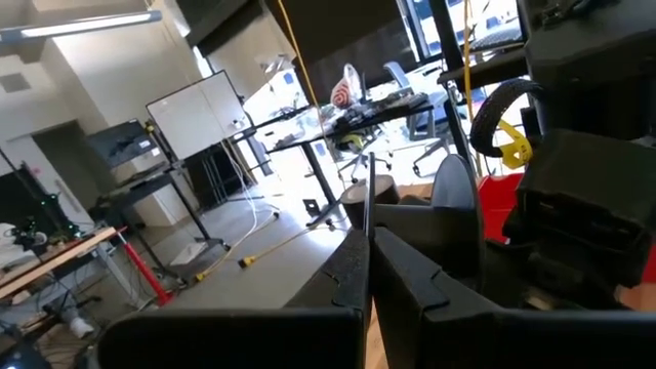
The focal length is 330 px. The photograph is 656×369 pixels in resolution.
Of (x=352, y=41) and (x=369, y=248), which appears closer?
(x=369, y=248)

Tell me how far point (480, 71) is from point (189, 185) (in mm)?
3896

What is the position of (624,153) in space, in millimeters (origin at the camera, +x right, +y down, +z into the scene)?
(119, -14, 133)

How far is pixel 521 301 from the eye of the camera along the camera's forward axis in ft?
0.516

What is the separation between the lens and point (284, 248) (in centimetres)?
269.7

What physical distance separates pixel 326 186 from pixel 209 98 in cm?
183.4

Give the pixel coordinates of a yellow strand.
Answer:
[297,51]

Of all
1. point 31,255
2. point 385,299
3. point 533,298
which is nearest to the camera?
point 385,299

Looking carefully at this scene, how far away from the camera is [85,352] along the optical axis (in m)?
2.381

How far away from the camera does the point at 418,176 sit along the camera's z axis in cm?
284.0

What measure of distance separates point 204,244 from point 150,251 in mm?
479

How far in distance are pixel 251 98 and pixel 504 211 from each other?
3.761 metres

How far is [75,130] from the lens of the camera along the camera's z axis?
3.724 meters

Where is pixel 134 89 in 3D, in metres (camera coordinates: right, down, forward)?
(-2.251, -1.125, 3.770)

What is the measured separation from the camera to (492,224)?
438 millimetres

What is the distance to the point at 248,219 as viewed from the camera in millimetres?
3653

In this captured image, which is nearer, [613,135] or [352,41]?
[613,135]

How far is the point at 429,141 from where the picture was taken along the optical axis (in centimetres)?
283.3
